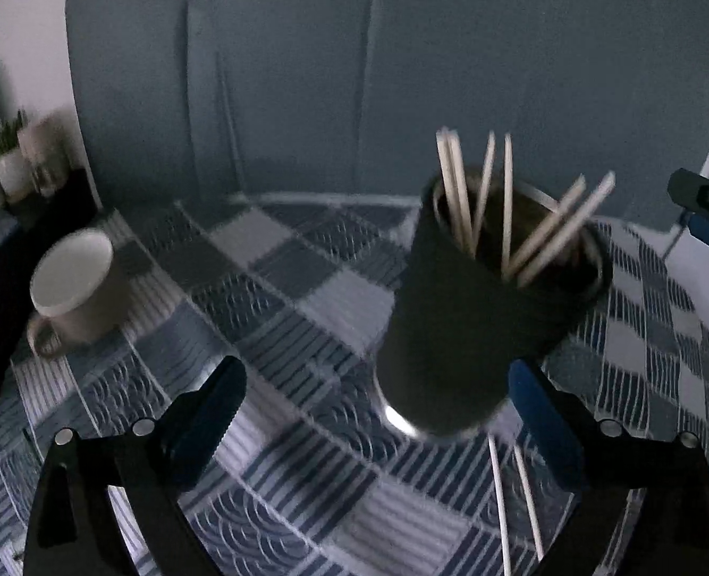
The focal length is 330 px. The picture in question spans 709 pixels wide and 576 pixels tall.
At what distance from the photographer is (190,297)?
0.953 ft

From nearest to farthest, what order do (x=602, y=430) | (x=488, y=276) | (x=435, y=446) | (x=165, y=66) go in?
1. (x=602, y=430)
2. (x=488, y=276)
3. (x=435, y=446)
4. (x=165, y=66)

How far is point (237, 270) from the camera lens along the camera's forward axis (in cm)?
32.1

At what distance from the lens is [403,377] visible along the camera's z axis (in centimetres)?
20.1

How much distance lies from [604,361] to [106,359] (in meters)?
0.503

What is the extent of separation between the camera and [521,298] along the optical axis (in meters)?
0.117

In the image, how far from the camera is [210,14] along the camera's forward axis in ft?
0.738

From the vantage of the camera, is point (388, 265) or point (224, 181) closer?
point (388, 265)

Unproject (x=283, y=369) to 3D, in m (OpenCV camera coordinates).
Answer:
(-0.058, 0.066, 0.256)

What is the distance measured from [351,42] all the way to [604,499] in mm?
382

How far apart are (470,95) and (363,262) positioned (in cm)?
23.7

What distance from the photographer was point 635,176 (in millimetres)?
401

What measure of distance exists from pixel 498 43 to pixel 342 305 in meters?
0.342

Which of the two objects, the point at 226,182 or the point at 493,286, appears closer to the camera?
the point at 493,286

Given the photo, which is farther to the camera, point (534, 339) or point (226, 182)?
point (226, 182)

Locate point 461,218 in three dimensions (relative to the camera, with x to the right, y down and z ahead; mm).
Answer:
(57, -37, 167)

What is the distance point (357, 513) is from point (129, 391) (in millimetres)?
201

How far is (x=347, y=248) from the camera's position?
361 millimetres

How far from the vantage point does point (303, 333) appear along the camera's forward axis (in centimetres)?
28.1

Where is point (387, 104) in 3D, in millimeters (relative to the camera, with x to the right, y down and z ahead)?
(36, -207, 328)

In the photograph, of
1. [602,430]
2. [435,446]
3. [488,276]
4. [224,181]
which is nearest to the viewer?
[602,430]

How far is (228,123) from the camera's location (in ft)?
1.071

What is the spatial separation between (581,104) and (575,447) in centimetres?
46.4
